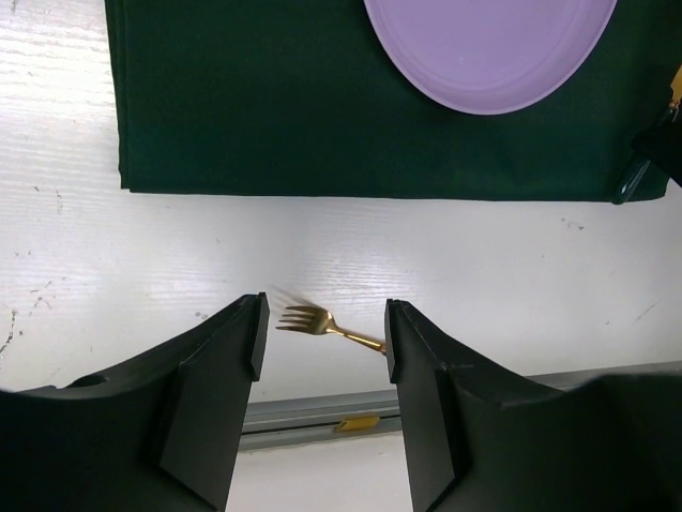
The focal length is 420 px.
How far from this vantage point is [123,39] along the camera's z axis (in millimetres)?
234

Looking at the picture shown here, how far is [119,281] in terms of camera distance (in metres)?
0.285

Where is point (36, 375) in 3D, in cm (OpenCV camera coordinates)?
(-21.2, 8.3, 28.9)

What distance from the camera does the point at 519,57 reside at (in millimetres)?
307

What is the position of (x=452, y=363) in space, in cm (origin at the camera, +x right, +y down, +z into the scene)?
(2.3, 2.2, 8.7)

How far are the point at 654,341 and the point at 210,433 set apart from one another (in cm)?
57.5

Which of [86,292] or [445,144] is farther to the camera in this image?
[445,144]

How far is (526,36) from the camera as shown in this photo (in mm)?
304

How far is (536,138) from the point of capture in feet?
1.117

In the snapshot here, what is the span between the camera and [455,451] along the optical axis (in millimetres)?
66

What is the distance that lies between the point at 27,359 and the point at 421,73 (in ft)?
1.084

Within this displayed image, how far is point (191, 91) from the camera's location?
250 millimetres

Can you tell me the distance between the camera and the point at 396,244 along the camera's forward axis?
343 mm

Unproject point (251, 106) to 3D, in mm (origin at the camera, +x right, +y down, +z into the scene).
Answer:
(-56, -94, 264)

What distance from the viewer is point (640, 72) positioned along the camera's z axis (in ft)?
1.150

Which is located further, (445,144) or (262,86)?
(445,144)

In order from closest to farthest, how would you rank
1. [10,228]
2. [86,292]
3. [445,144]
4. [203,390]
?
[203,390] < [10,228] < [86,292] < [445,144]

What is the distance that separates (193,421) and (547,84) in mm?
325

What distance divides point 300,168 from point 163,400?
0.230 metres

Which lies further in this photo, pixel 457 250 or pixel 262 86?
pixel 457 250

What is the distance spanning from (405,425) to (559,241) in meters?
0.345

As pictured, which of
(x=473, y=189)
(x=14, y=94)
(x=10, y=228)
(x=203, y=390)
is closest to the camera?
(x=203, y=390)

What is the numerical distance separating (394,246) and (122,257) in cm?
20.0
